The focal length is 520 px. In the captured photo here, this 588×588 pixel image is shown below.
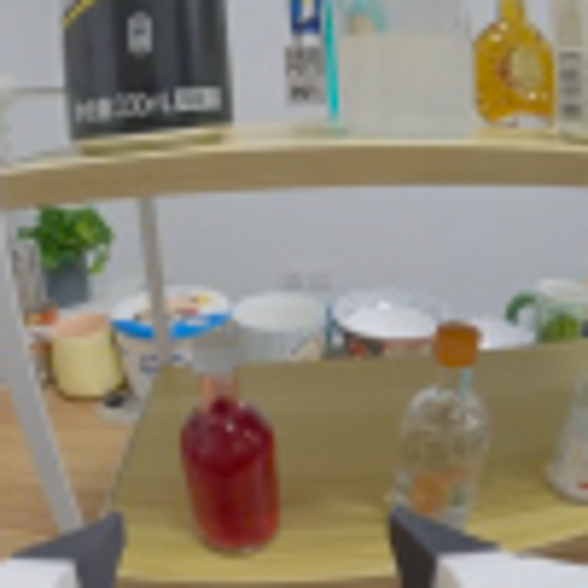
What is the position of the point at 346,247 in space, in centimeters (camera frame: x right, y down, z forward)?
(21.2, -18.5, 203.2)

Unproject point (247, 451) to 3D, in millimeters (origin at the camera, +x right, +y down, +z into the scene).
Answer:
(-17, 59, 184)

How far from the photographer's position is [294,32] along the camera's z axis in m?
1.73

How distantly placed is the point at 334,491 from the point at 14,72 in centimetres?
171.2

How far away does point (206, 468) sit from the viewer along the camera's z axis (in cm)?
18.2

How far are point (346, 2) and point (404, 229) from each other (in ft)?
6.35

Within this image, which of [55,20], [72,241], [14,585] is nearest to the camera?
[14,585]

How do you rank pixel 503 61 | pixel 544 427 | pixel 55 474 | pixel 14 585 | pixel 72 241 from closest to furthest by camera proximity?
pixel 14 585 → pixel 55 474 → pixel 503 61 → pixel 544 427 → pixel 72 241

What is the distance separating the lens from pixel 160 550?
0.665ft

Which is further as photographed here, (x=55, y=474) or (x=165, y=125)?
(x=55, y=474)

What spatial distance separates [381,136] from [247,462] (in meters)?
0.12

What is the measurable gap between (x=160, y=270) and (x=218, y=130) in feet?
0.68

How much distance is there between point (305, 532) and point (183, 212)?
183.4cm

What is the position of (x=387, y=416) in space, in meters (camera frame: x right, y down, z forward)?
(0.058, 0.075, 0.302)

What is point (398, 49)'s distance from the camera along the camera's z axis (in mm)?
138

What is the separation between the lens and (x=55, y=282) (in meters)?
1.28

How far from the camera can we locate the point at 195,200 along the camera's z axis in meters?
1.93

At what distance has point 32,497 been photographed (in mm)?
425

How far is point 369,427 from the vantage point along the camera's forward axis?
29.1 cm

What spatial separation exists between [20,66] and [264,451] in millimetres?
1768

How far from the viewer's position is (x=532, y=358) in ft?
1.18

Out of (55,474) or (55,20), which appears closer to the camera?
(55,474)

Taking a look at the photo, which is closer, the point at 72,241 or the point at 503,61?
the point at 503,61
